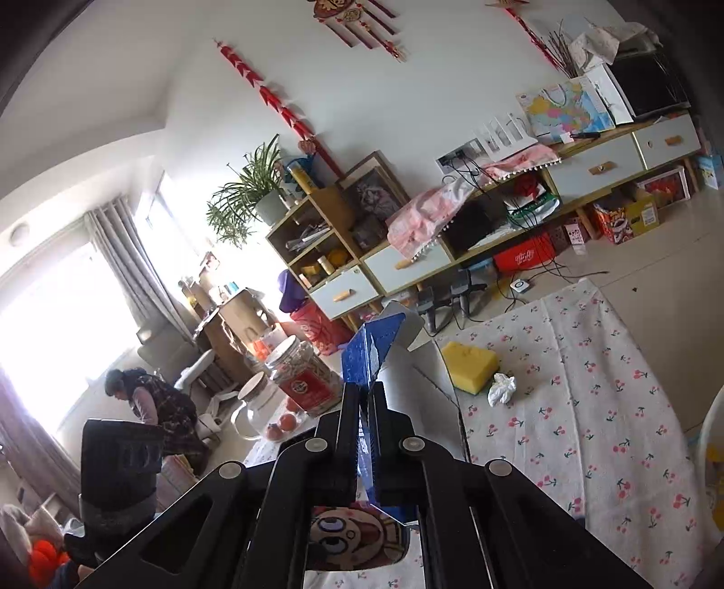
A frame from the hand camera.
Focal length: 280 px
Measured from the camera, the spot at <373, 253> is 1.25 metres away.
For the spot at <148, 247> versus the spot at <289, 192>, the deeper object is the spot at <148, 247>.
Between the spot at <379, 79> and the spot at <195, 419>, the object deeper in the scene is the spot at <195, 419>.
